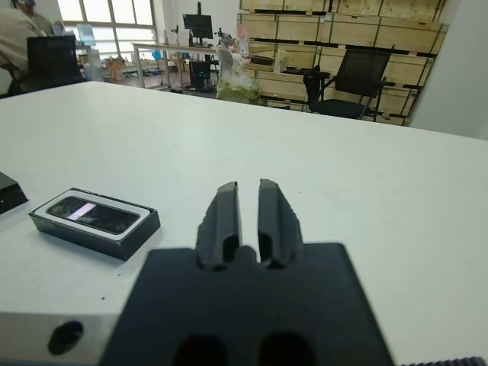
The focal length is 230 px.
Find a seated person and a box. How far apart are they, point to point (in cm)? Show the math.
Seated person: pixel (17, 34), depth ≈ 156.1 cm
Box: pixel (130, 234), depth ≈ 19.1 cm
Offset across the image ≈ 204.6 cm
Depth offset = 156.1 − 19.1 = 137.0 cm
Straight-line distance = √(offset across the image² + depth offset²) = √(204.6² + 137.0²) = 246.2 cm
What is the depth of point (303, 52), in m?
2.325
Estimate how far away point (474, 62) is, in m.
1.728
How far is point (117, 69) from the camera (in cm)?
359.5
